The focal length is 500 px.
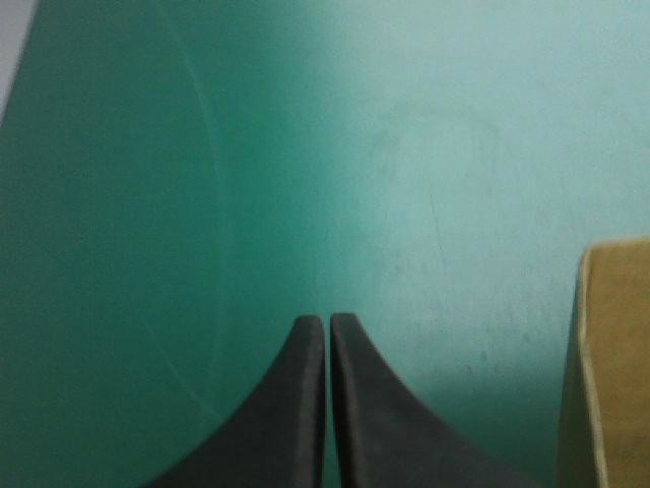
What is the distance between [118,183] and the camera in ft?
1.29

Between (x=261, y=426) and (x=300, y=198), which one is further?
(x=300, y=198)

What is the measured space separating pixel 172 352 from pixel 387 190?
0.613 ft

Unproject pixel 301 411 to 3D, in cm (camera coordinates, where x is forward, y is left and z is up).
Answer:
(7.7, 0.3, -2.9)

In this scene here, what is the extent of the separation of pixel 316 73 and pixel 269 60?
4.2 cm

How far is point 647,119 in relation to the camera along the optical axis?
0.37 metres

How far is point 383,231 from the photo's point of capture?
0.36m

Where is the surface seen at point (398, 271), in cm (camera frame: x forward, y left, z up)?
(34.4, -5.3, -3.6)

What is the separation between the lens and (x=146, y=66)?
17.05 inches

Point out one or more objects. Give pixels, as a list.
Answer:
- box (614, 367)

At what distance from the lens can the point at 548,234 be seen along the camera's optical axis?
346mm

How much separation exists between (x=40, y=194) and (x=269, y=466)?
0.40 metres

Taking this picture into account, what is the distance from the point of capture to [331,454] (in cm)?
29.6

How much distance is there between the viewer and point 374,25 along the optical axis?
0.43 metres

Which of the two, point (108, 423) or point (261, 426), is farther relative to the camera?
point (108, 423)

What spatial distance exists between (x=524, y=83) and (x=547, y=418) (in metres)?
0.24

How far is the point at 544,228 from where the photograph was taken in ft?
1.14
